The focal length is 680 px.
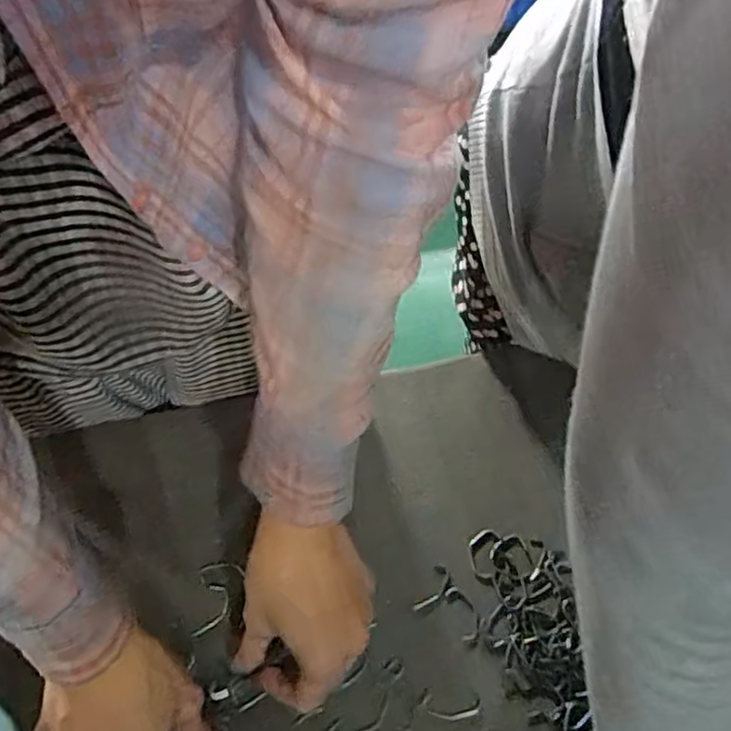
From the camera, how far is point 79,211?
0.329 meters

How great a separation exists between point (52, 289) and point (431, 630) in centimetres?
31.9

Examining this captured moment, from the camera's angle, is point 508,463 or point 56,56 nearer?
point 56,56

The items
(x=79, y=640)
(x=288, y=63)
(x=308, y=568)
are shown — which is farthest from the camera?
(x=308, y=568)

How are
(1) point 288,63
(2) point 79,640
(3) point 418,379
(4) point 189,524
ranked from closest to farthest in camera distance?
(1) point 288,63
(2) point 79,640
(4) point 189,524
(3) point 418,379

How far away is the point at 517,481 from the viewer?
20.21 inches

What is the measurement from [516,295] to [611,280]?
324 mm

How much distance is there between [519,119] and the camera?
44.2 centimetres

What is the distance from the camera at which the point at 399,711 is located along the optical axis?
0.424 metres

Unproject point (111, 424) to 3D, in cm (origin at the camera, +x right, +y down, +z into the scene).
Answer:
(-20.1, 4.7, 52.8)

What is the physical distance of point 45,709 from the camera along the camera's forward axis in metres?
0.352

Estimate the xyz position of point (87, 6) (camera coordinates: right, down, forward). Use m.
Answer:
(-0.080, -0.104, 0.192)

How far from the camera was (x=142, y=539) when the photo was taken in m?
0.486

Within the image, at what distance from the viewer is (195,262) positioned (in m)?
0.342

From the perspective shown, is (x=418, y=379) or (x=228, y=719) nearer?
(x=228, y=719)

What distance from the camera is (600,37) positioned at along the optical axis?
13.39 inches

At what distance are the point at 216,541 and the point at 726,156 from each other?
0.432 meters

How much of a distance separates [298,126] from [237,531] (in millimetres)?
325

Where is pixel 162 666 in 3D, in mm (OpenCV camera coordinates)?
(-109, 161, 357)

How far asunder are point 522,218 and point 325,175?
0.229 m

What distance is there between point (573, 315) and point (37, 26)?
369 millimetres

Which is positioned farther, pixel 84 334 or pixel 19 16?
pixel 84 334

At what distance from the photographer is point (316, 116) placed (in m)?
0.252
